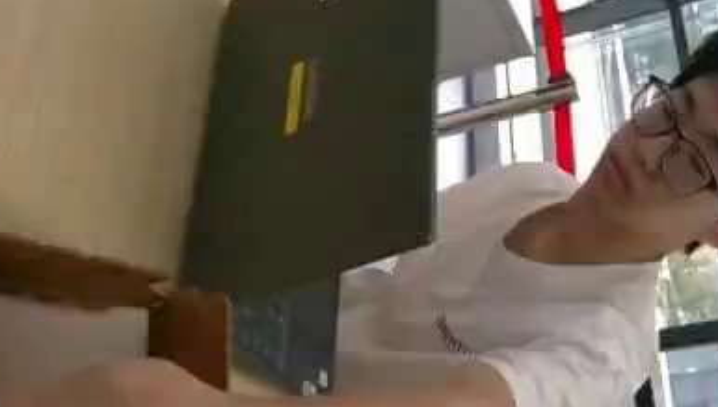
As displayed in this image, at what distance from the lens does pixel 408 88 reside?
22.84 inches

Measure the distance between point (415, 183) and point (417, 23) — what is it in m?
0.14

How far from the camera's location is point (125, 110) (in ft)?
2.16

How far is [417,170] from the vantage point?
21.08 inches

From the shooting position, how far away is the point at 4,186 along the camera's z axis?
0.53 m

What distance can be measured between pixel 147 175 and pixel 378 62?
8.20 inches

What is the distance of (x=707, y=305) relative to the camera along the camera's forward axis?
10.197ft

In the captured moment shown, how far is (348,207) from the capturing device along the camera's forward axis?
1.856 ft

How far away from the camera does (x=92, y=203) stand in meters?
0.60

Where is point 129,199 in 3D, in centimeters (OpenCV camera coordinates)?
(-17.6, -0.1, 63.6)

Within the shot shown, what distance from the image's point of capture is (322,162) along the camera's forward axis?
60.7 cm

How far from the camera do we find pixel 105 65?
2.116ft

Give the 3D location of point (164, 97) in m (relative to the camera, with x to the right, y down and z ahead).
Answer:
(-0.163, -0.087, 0.706)

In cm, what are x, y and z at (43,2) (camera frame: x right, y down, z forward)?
(-22.2, -14.0, 60.0)

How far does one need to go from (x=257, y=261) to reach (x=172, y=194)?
0.12 m
